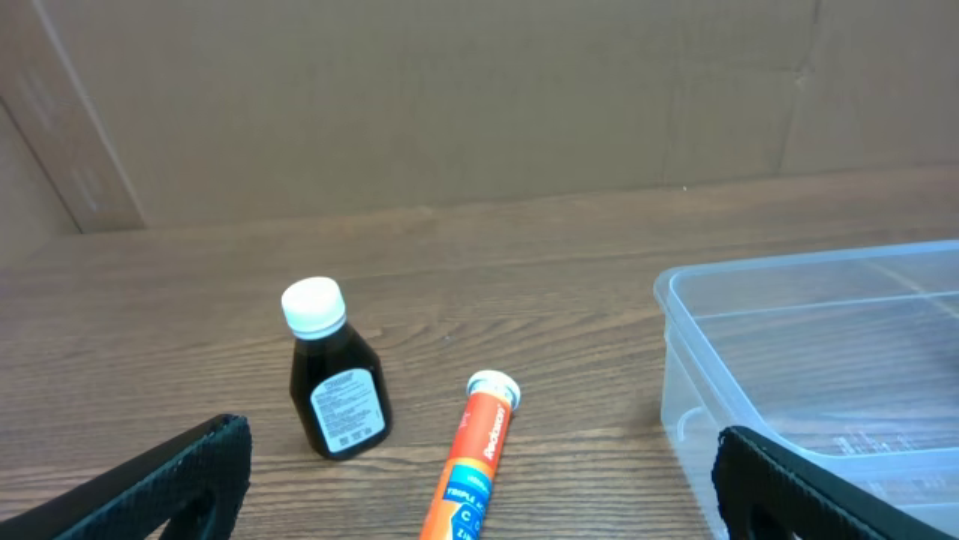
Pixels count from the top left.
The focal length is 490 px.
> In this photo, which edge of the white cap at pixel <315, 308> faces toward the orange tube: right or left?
Right.
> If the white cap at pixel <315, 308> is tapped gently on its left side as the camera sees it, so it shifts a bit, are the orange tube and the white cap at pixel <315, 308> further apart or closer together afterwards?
Closer together.
